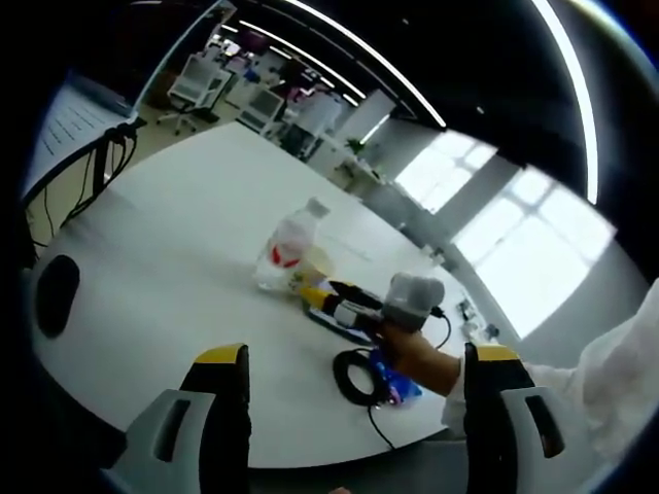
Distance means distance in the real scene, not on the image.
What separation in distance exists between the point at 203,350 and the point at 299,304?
19.9 centimetres

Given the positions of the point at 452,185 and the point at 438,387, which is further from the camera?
the point at 452,185

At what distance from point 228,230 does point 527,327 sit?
2733 millimetres

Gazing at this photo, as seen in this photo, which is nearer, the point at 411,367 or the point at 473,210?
the point at 411,367

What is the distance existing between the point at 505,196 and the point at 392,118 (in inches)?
169.49

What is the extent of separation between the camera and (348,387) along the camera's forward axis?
302mm

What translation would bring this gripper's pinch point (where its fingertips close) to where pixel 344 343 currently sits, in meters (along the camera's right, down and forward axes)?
(-0.009, 0.114, 0.258)

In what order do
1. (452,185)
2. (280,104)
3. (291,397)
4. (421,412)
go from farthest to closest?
(452,185)
(280,104)
(421,412)
(291,397)

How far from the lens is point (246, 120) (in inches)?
81.45

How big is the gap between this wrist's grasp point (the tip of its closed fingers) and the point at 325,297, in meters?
0.183

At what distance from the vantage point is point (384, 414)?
0.307m

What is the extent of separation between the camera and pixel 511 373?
65 millimetres

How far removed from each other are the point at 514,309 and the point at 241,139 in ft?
9.378

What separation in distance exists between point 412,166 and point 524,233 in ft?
9.528

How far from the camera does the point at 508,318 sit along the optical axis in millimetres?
1962

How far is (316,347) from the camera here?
1.092 ft

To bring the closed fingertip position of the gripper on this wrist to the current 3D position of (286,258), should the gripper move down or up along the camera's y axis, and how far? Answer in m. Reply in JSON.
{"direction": "up", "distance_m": 0.044}

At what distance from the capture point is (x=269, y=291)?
1.141 feet

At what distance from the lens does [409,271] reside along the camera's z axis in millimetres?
985

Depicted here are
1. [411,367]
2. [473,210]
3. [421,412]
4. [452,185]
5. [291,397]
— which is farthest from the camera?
[452,185]

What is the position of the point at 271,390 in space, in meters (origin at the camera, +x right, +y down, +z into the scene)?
(-0.101, 0.173, 0.225)

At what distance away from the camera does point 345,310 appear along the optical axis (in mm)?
288

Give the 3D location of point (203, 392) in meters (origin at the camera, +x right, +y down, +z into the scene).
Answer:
(-0.058, 0.054, 0.058)

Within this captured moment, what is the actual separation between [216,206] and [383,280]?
53.6cm

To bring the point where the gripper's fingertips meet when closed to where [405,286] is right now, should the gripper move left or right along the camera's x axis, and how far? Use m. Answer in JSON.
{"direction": "right", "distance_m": 0.074}

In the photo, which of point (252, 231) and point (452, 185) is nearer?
point (252, 231)

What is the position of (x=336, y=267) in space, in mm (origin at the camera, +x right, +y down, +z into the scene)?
(-37, 32, 561)
